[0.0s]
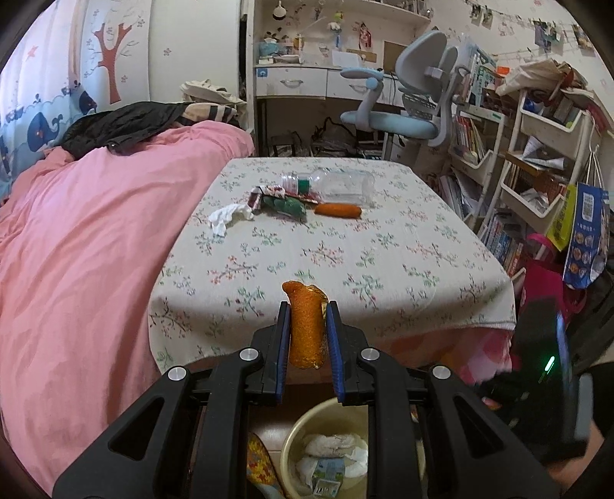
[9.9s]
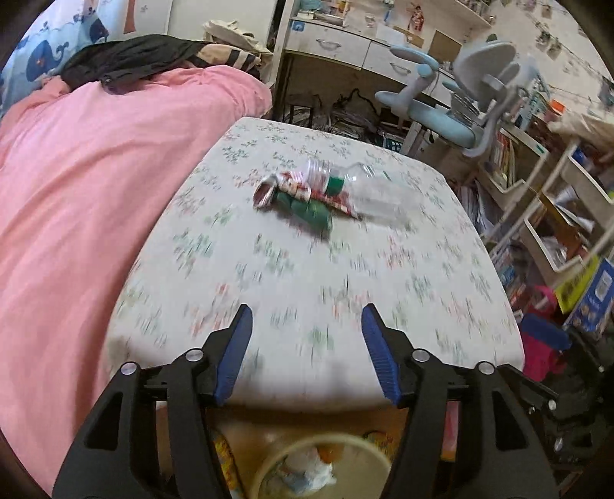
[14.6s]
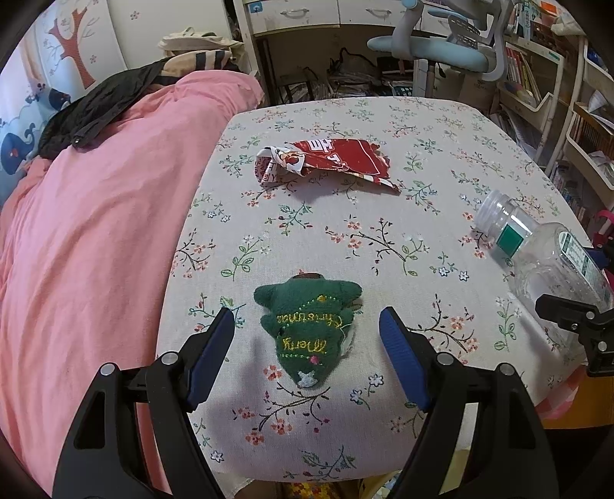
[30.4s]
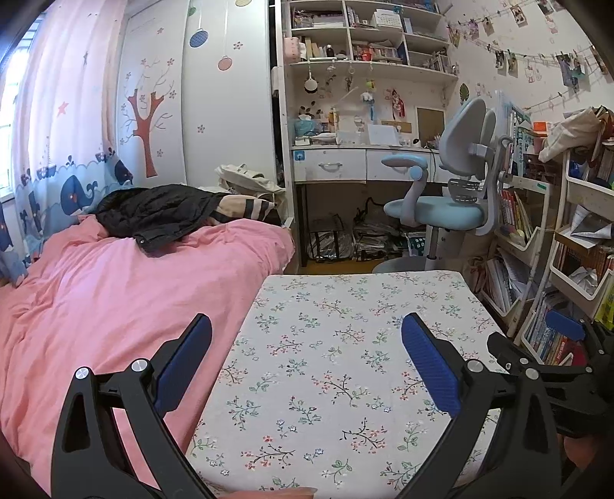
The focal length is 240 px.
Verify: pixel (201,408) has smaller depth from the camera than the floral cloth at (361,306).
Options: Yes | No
Yes
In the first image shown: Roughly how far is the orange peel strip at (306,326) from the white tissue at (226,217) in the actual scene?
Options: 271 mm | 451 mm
271 mm
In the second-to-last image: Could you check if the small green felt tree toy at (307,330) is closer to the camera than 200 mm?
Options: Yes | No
Yes
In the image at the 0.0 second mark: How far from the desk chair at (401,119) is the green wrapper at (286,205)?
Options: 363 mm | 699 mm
699 mm
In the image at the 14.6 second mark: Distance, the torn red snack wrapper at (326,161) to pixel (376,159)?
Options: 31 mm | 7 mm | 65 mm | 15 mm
65 mm
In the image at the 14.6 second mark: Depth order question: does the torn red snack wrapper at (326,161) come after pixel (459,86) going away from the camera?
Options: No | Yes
No
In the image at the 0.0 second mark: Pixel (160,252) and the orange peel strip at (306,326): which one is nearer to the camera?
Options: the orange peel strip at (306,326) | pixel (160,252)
the orange peel strip at (306,326)
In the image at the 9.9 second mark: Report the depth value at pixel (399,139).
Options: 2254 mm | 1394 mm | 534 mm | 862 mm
1394 mm
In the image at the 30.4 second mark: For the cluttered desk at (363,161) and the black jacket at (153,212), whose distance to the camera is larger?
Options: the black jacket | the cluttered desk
the cluttered desk
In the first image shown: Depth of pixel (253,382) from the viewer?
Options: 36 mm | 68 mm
68 mm
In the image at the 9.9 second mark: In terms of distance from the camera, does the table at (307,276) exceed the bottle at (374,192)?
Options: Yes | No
No
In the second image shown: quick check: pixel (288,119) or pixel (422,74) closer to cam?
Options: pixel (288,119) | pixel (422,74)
pixel (422,74)
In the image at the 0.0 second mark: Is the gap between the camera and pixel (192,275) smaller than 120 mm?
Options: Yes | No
No
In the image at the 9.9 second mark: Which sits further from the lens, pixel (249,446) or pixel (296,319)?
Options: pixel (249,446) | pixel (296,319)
pixel (296,319)
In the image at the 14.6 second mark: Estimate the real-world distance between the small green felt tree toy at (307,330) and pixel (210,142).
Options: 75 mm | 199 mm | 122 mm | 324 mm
324 mm
